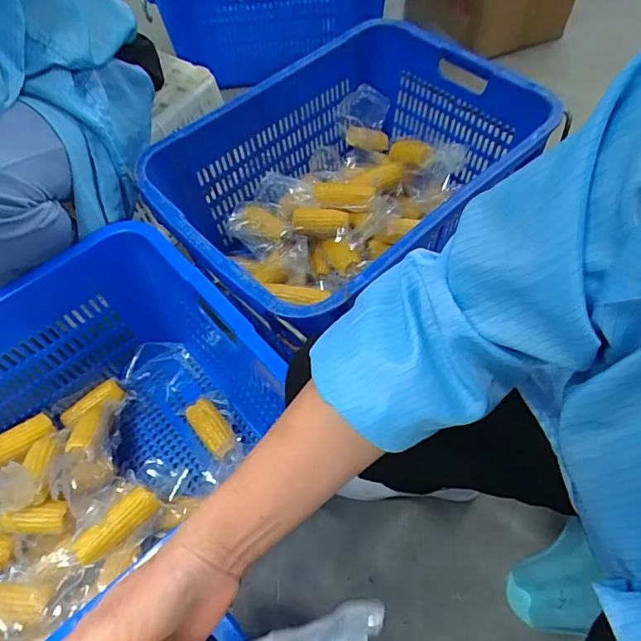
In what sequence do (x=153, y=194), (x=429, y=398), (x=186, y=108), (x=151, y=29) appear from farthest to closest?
1. (x=151, y=29)
2. (x=186, y=108)
3. (x=153, y=194)
4. (x=429, y=398)

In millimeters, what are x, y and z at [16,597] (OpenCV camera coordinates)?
(-380, 346, 596)

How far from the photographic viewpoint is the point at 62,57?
64.8 cm

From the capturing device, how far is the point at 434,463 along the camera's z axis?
0.437 metres

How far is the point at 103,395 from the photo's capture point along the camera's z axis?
31.95 inches

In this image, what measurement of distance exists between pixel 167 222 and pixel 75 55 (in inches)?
10.05

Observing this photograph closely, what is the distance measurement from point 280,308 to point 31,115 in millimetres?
408

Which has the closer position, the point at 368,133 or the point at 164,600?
the point at 164,600

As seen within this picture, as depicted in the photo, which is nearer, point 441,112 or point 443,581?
point 443,581

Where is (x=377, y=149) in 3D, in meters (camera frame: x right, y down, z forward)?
(0.130, -0.391, 1.093)

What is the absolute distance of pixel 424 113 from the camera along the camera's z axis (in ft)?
3.473

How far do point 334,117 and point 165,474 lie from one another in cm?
79.8

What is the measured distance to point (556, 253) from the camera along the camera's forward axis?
0.770 ft

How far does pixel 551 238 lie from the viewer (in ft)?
0.770

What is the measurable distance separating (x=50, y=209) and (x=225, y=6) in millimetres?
767

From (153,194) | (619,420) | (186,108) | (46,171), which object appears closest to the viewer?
(619,420)

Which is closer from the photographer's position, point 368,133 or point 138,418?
point 138,418

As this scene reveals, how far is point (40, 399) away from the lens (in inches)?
30.48

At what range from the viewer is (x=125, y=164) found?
0.756 meters

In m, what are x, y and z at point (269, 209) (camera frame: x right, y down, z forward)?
(-0.100, -0.220, 0.942)

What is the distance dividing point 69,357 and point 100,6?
0.519m

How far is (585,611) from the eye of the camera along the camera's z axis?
21.78 inches

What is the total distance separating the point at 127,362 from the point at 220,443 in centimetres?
23.9
